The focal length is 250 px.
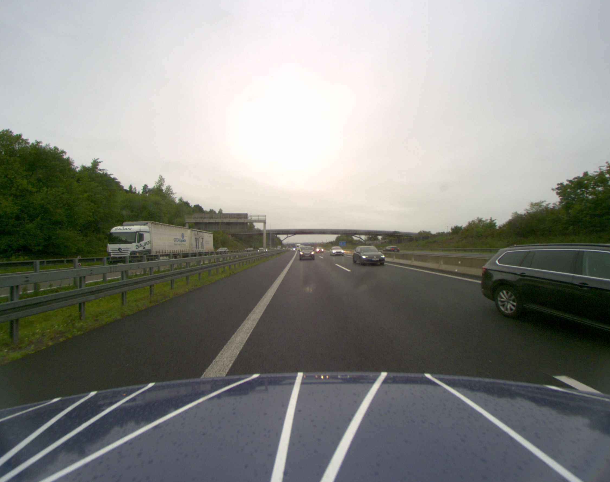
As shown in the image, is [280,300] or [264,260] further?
[264,260]

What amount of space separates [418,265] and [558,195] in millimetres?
29537

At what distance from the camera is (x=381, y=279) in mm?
11748

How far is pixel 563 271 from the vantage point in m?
5.29

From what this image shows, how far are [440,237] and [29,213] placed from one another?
69217mm

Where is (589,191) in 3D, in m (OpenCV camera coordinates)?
(32.84, -5.62, 29.41)

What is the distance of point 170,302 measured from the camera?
8.10 m

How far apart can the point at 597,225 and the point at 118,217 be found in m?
59.7

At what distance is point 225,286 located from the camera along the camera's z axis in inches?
431

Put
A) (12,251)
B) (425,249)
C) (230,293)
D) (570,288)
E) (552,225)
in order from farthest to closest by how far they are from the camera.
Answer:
1. (425,249)
2. (552,225)
3. (12,251)
4. (230,293)
5. (570,288)

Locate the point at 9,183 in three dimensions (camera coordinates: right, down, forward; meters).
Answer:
(-30.88, -5.98, 25.47)

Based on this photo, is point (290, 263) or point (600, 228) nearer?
point (290, 263)

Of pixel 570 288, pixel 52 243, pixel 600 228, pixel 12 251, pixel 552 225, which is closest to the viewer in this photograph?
pixel 570 288

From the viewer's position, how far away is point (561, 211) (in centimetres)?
3422

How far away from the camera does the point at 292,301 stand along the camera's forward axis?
296 inches

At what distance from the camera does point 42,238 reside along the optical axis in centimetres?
2279

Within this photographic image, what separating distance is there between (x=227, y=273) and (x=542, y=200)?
4894cm

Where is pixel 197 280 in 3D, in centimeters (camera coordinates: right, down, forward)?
(-600, 223, 1363)

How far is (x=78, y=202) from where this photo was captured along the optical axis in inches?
1134

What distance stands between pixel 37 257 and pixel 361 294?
31.5 m

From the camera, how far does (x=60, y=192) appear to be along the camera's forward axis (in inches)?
1011

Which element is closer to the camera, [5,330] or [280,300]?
[5,330]

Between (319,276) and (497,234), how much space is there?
1725 inches
